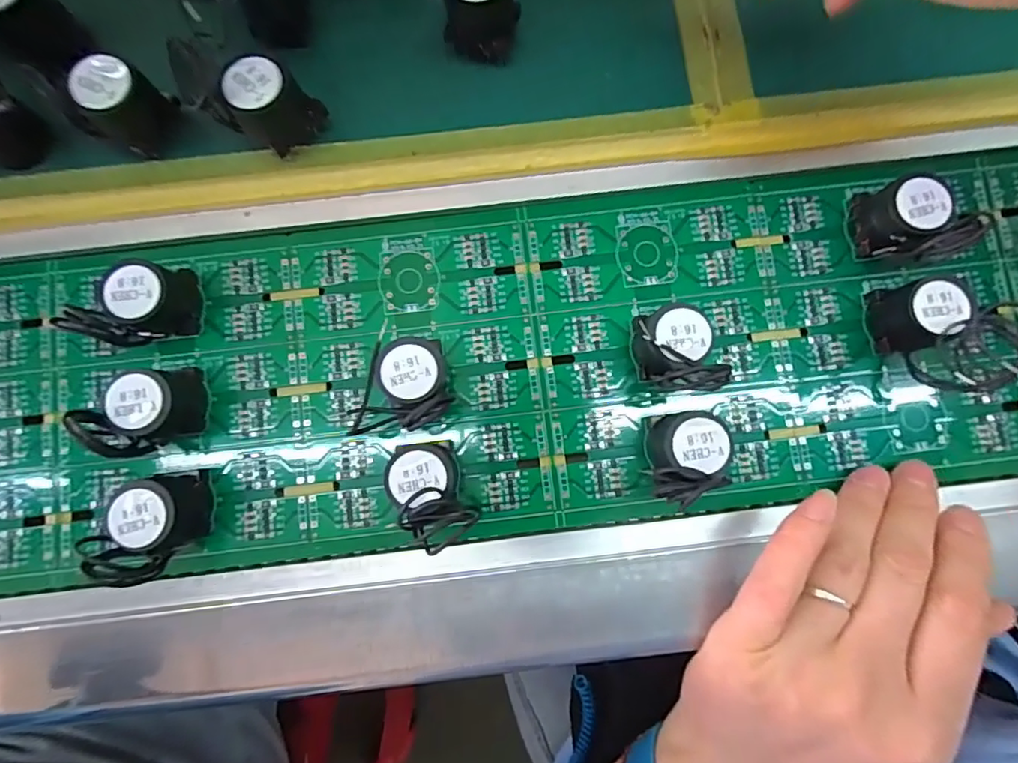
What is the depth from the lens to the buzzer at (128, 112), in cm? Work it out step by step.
Edges: (75, 64), (164, 146)
Physical size across the view: about 4.6 cm
Apparent size = sqrt((164 - 75)^2 + (146 - 64)^2) = 121 px
Focal length: about 530 px
Depth = focal length * physical size / apparent size = 530 * 4.6 / 121 = 20.1 cm
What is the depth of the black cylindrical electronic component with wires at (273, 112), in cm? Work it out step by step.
Edges: (227, 65), (312, 143)
Physical size across the view: about 4.3 cm
Apparent size = sqrt((312 - 227)^2 + (143 - 65)^2) = 115 px
Depth = focal length * physical size / apparent size = 530 * 4.3 / 115 = 19.8 cm
